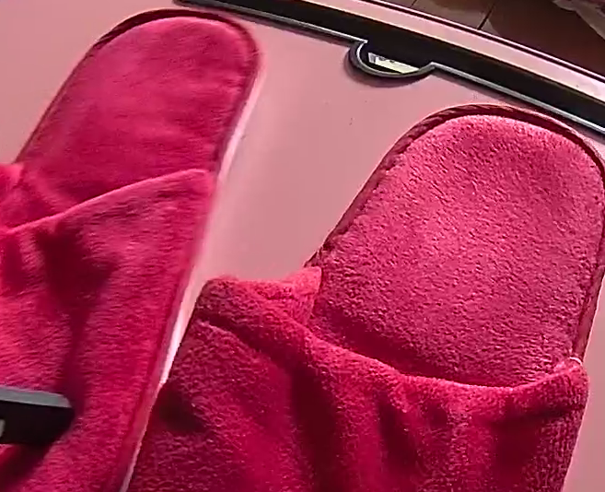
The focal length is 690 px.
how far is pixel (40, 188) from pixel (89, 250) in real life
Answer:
Around 1.9 inches.
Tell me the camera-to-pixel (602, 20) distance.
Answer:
Maybe 29.6 inches.
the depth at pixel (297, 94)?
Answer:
It's roughly 12.0 inches from the lens.
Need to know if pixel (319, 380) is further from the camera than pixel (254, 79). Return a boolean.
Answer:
false
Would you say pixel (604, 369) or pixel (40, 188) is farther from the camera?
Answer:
Pixel (40, 188) is further away.
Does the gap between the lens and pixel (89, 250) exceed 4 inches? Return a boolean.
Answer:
true
